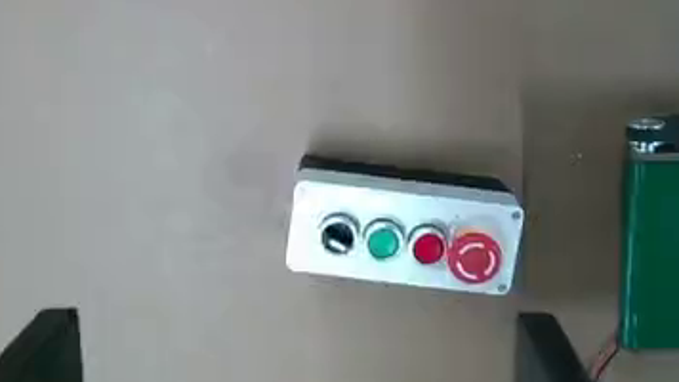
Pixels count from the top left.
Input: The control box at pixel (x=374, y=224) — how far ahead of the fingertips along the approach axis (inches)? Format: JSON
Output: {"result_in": 14.7}
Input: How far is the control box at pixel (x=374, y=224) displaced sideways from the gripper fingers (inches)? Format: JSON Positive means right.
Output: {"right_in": 1.0}
